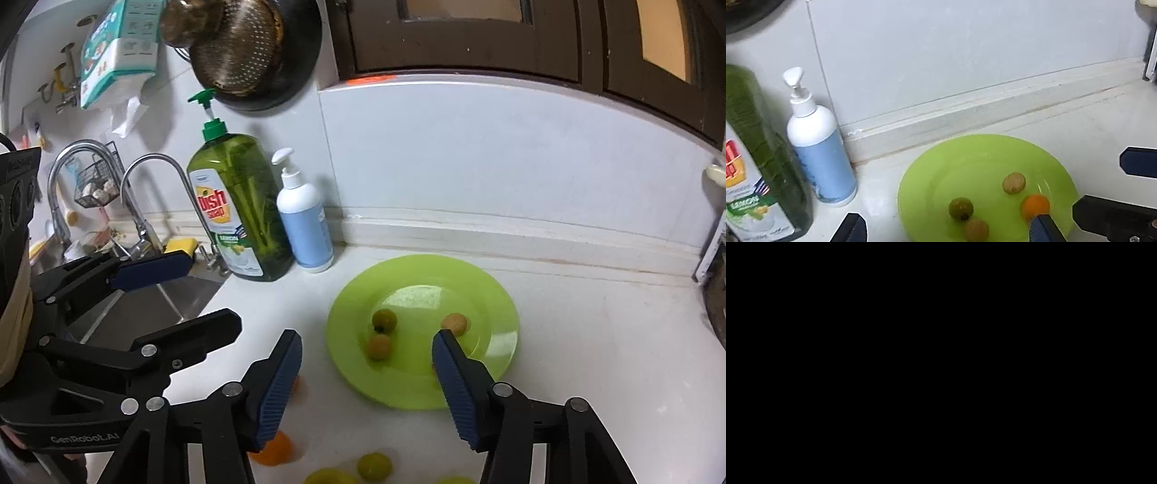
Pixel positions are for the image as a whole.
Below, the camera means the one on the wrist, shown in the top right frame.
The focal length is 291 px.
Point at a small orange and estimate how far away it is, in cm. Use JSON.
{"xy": [1035, 206], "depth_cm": 31.2}
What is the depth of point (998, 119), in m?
0.495
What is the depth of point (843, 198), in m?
0.352
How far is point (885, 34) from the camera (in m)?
0.350
